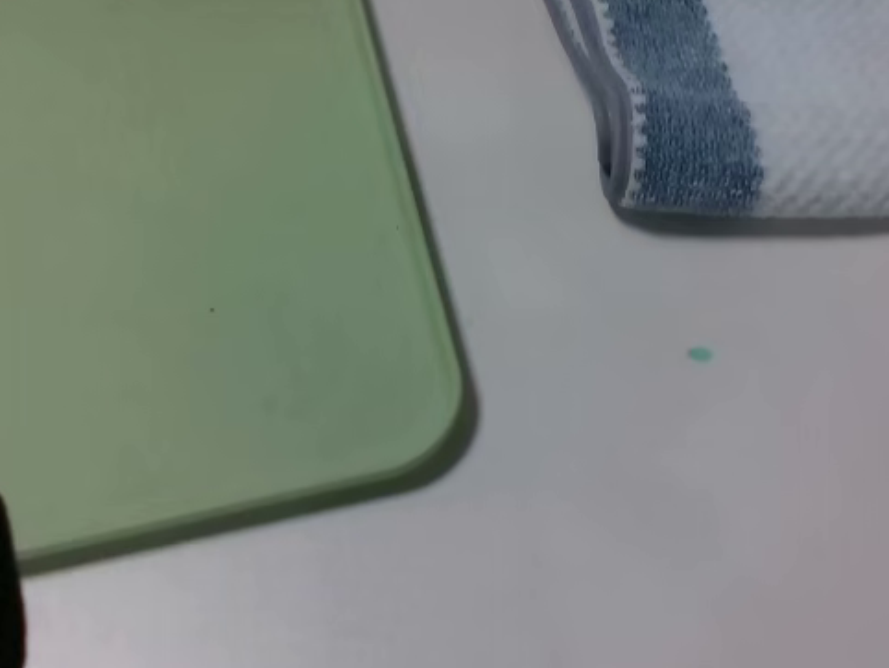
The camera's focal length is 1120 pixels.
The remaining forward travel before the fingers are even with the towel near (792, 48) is 35.7 centimeters.
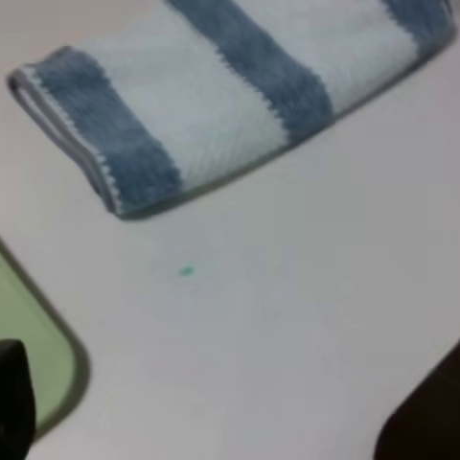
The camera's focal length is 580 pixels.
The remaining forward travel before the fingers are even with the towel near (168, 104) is 35.4 centimeters.
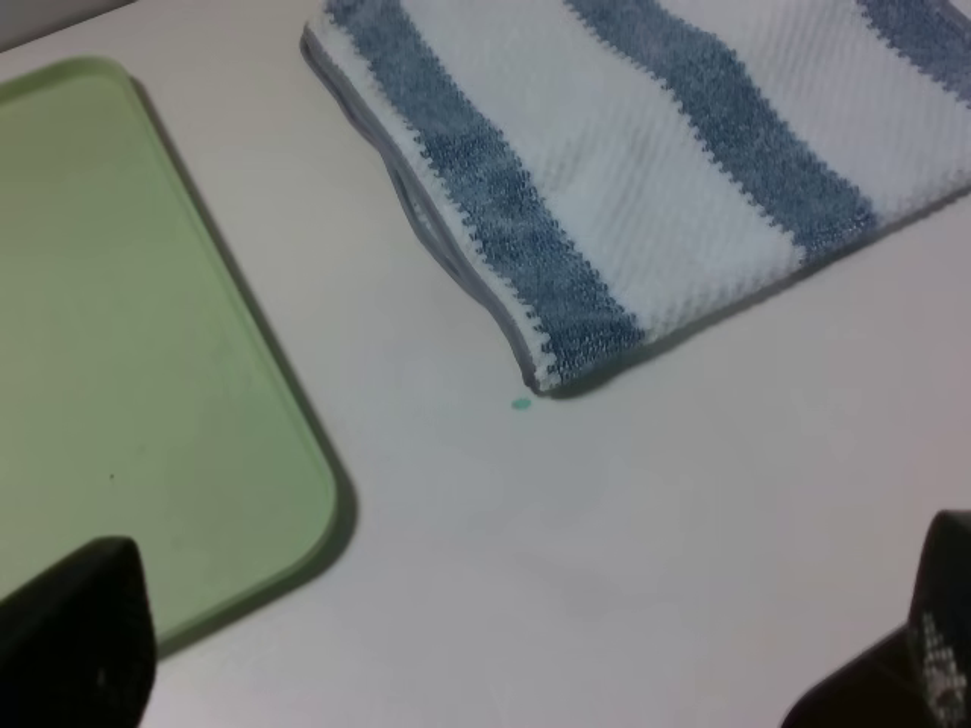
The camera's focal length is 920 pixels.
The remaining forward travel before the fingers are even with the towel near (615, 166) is 37.1 centimeters.
